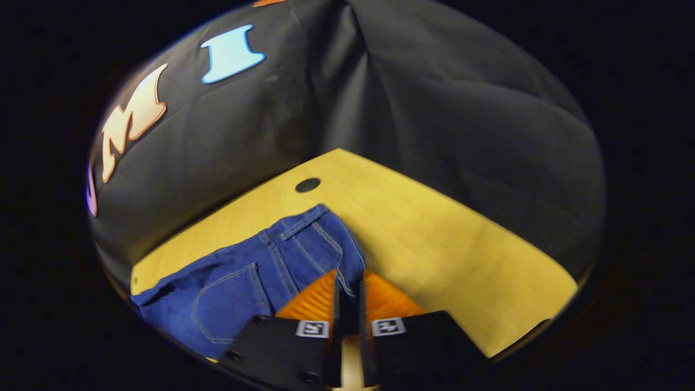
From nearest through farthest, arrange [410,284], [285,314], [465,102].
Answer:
[285,314] < [410,284] < [465,102]

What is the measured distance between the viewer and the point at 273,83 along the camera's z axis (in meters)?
0.299

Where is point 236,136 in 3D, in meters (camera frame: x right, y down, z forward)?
(-0.261, -0.169, 0.317)

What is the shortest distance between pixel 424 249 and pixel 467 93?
513 millimetres

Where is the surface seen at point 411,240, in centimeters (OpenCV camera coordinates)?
(7.2, 5.2, 18.4)

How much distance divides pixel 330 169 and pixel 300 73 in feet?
1.021

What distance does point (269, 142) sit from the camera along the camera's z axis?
0.376m

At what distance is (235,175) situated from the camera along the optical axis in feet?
1.191

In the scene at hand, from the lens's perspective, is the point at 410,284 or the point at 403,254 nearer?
the point at 410,284

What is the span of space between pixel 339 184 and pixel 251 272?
0.745ft

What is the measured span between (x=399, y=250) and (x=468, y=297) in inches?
3.89

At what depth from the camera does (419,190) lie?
0.837 feet

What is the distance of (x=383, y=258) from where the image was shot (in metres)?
0.172

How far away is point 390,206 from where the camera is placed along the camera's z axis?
9.48 inches

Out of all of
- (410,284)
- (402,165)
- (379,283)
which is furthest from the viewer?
(402,165)

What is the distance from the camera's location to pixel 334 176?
13.94 inches

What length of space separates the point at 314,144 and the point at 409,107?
33.8 centimetres

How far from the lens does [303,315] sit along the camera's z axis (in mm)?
71

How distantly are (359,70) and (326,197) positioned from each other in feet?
1.564

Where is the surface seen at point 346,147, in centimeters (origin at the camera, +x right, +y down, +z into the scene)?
(-0.5, -18.3, 51.2)

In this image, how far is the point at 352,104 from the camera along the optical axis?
0.449 metres

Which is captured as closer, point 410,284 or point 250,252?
point 410,284

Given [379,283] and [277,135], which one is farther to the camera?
[277,135]
